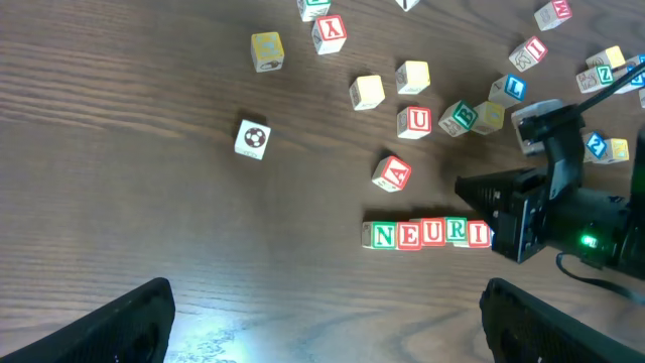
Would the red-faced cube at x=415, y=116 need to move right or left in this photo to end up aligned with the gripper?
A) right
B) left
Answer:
B) left
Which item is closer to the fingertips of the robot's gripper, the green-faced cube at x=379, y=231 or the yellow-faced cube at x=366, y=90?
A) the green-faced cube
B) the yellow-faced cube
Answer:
A) the green-faced cube
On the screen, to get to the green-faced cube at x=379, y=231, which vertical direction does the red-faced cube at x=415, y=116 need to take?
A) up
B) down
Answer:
B) down
